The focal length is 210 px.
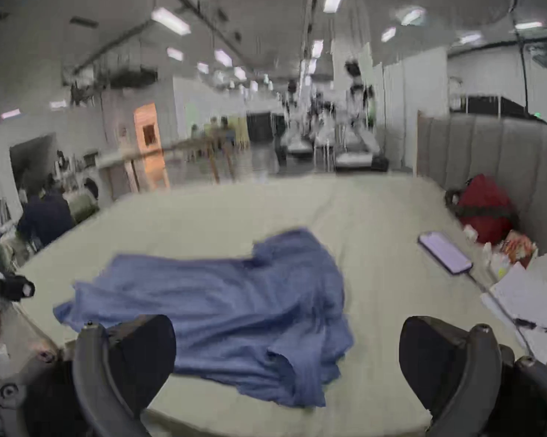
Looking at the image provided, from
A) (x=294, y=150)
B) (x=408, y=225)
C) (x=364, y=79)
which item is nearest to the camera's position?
(x=408, y=225)

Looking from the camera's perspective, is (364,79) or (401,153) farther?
(401,153)

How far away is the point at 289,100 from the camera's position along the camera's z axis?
3444 mm

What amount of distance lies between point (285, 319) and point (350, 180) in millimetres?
914

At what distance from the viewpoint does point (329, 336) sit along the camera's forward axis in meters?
0.27

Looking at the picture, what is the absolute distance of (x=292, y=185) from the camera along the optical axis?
1043mm

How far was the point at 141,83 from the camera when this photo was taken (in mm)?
5283

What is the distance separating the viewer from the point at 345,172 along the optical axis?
8.020 feet

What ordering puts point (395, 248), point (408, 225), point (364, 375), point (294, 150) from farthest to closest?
point (294, 150) → point (408, 225) → point (395, 248) → point (364, 375)

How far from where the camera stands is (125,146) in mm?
6377

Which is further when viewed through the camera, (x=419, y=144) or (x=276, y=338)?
(x=419, y=144)

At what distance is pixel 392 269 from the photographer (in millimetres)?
395

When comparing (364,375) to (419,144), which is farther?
(419,144)

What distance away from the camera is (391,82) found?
2.77 meters

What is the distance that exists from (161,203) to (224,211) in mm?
482

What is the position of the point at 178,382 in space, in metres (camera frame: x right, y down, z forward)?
(-0.146, 0.239, 0.227)

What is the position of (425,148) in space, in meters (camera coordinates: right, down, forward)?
(0.797, -0.375, 0.875)

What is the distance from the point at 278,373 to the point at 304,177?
3.440 ft

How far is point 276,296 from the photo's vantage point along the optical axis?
35.2 cm

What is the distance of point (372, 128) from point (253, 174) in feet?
7.08

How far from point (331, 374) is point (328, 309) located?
0.353 ft

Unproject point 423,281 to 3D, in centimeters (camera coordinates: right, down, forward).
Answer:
(30.4, 13.0, 34.2)

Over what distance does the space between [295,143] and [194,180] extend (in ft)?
7.23
